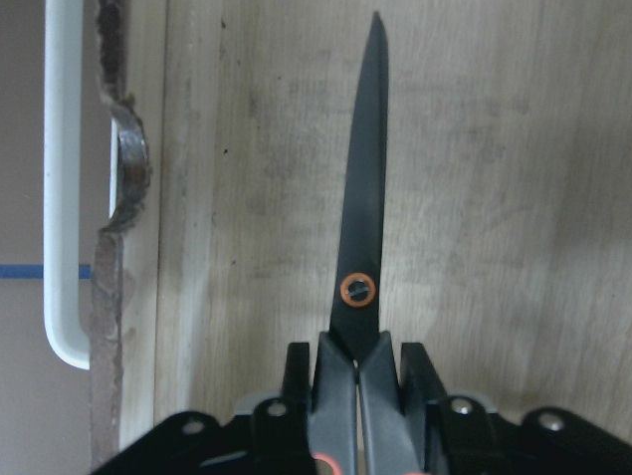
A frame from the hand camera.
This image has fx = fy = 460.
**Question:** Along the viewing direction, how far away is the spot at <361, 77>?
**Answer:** 14.1 cm.

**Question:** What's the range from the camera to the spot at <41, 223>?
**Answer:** 31.8 cm.

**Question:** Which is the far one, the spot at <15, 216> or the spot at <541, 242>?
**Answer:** The spot at <15, 216>.

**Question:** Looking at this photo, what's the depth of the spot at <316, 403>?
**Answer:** 14.1 cm.

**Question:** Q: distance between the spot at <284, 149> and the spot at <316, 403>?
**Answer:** 10.9 cm.

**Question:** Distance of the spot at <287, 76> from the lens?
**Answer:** 19.8 cm.

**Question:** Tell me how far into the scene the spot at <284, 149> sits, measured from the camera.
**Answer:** 20.1 cm.

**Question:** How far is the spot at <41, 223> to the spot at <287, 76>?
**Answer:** 22.2 cm.

